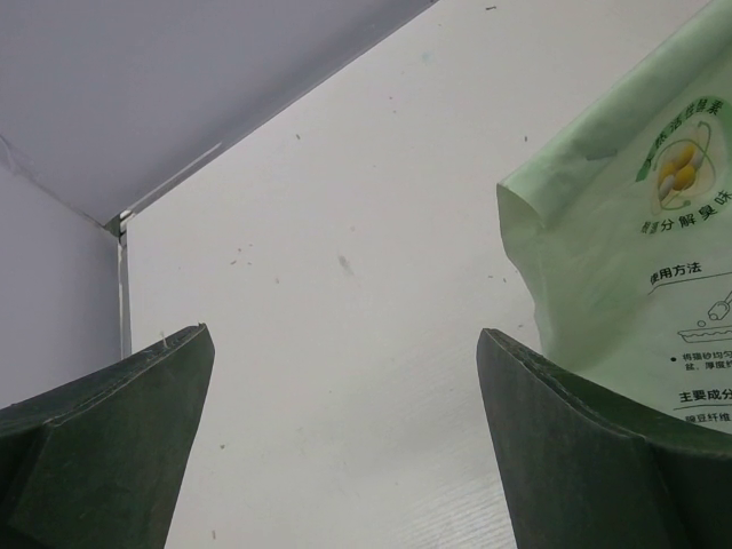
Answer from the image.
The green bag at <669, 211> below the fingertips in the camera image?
No.
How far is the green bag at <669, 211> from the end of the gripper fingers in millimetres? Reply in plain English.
From the end effector fingertips to the green bag at <669, 211> it is 127 mm.
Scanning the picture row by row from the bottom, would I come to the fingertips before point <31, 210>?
Yes.
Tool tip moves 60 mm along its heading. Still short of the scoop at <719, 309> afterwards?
no
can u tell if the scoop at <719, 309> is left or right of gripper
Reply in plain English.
To center on the scoop at <719, 309>, the arm must translate right.
